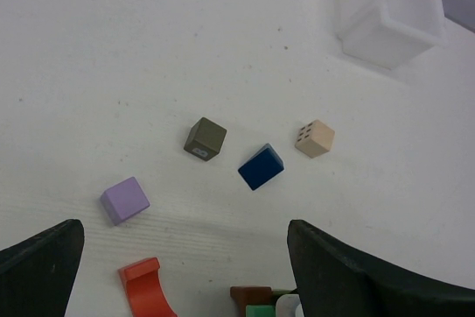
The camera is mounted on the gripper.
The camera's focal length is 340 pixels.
<question>If the red-orange arch block at 155,316 were pushed a little toward the left edge of the frame, would it get farther from the centre?</question>
<answer>Yes</answer>
<question>If this photo were flipped left to right, would the purple cube at 123,200 appear to the left or right of the dark olive cube at 206,138?</question>
<answer>Right</answer>
<question>If you trim the photo inward from its right edge, which gets cut off first, the purple cube at 123,200 or the blue block at 266,165?</question>
<answer>The blue block</answer>
<question>Counting pixel columns from the left edge, does the blue block at 266,165 sit in a lower-numbered column than the red-orange arch block at 155,316?</question>
<answer>No</answer>
<question>If the beige cube at 314,140 is dragged toward the dark olive cube at 206,138, which side of the beige cube at 314,140 trails, left or right?</question>
<answer>Right</answer>
<question>Of the left or right border of the picture, which does the beige cube at 314,140 sit nearer to?</question>
<answer>Right</answer>
